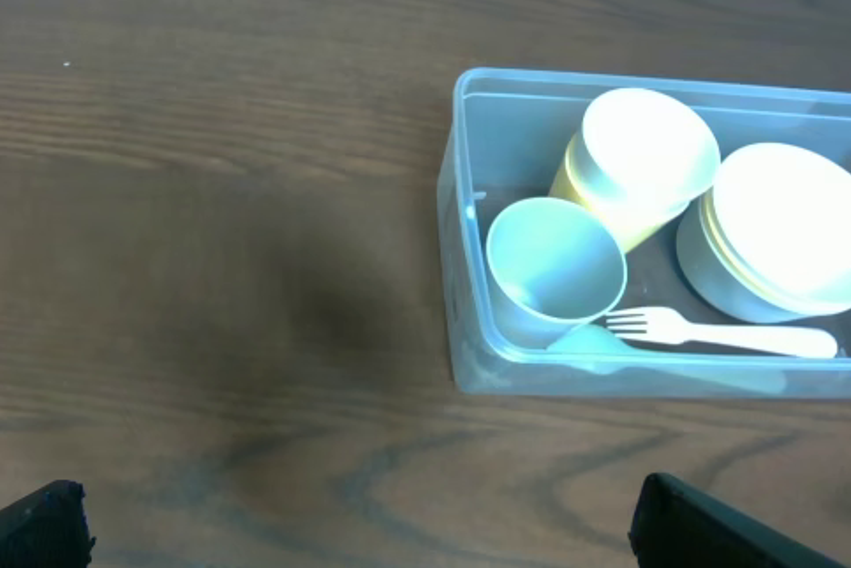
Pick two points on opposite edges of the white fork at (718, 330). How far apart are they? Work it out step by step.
Physical size ~ 15.5 cm
Edge pixels: (608, 320), (836, 342)
Size in pixels = sqrt((836 - 608)**2 + (342 - 320)**2) = 229 px
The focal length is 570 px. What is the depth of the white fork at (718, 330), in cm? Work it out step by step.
Depth = focal length * physical size / size in pixels = 570 * 15.5 / 229 = 38.6 cm
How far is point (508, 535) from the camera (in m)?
0.323
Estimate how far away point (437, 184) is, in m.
0.408
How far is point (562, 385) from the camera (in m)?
0.323
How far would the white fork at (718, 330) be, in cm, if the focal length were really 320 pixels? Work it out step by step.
Depth = focal length * physical size / size in pixels = 320 * 15.5 / 229 = 21.7 cm
